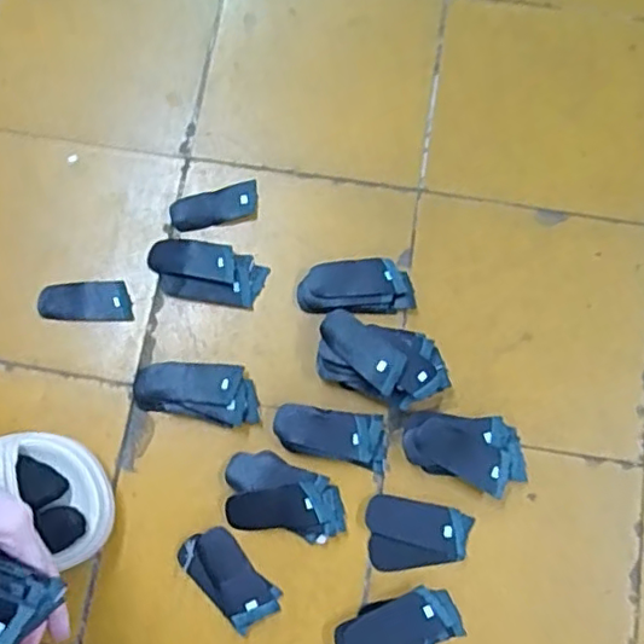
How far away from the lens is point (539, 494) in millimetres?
527

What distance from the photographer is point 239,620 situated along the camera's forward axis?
497 millimetres

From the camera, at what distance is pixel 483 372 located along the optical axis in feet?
1.80

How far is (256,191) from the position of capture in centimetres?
58.3

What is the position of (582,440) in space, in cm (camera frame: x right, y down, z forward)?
(20.3, 9.2, 53.8)

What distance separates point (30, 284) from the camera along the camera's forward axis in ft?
1.85

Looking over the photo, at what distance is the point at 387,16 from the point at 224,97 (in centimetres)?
16.4

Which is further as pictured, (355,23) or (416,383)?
(355,23)

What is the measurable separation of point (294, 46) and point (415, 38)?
0.11 metres

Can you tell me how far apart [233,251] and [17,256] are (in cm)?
17.7

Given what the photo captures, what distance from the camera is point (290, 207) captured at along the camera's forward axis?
58.0 cm

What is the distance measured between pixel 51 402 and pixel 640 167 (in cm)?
52.0

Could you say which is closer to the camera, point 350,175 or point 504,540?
point 504,540

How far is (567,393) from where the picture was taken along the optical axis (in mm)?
547

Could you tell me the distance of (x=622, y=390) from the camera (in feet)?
1.79

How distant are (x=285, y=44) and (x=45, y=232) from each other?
10.43 inches

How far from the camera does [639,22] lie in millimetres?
617

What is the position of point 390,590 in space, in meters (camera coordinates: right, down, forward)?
(0.050, 0.196, 0.505)

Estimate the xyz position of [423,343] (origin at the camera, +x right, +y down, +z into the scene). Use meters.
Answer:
(0.078, 0.017, 0.536)

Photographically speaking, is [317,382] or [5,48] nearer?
[317,382]

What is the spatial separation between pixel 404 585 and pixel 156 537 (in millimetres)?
187
